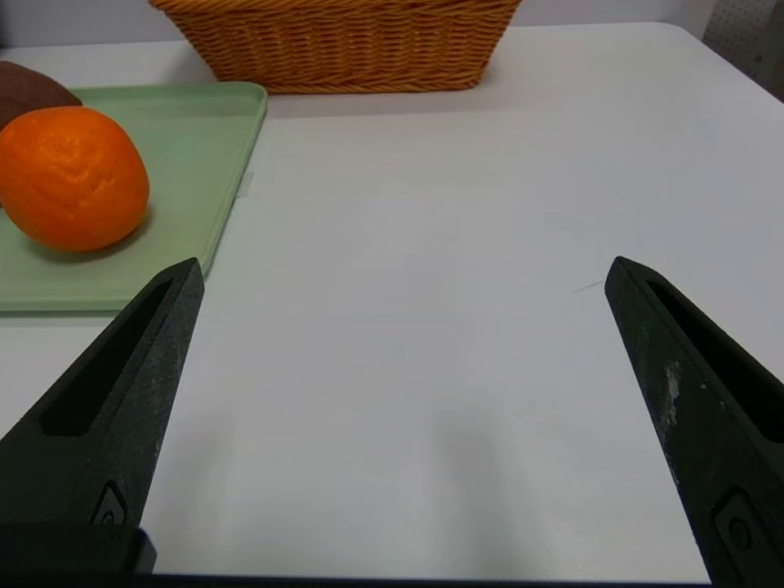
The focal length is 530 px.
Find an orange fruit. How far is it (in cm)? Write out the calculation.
Location: (68, 170)
Edges: (46, 108), (93, 249)
Size in pixels = √((93 − 46)² + (249 − 108)²) = 149 px
Real size ≈ 7.4 cm
Distance = focal length × real size ÷ size in pixels = 530 × 7.4 ÷ 149 = 26.3 cm
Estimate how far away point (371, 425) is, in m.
0.213
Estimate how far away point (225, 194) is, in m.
0.330
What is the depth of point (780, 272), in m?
0.267
